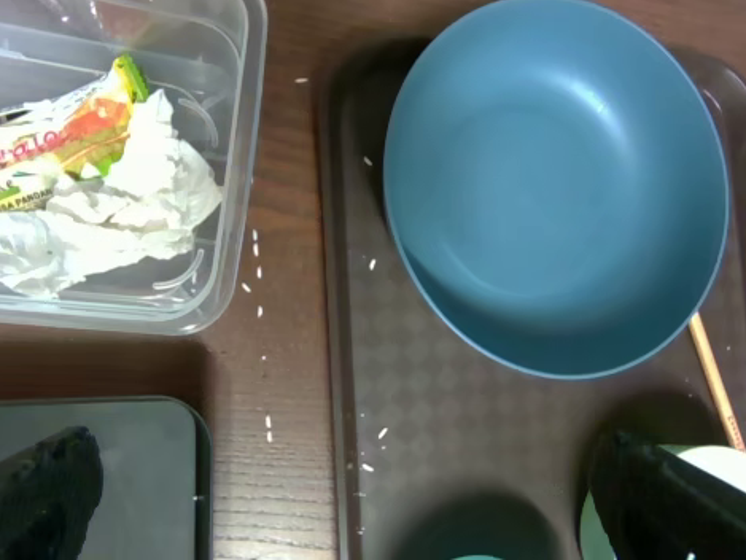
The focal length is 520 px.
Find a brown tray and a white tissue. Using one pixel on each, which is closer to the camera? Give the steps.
Brown tray: pixel (462, 487), depth ≈ 29.4 cm
White tissue: pixel (120, 218), depth ≈ 23.2 cm
Comparison: 23.2 < 29.4
Closer to the camera: white tissue
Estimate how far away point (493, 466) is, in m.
0.30
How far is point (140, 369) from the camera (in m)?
0.27
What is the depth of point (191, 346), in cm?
27.2
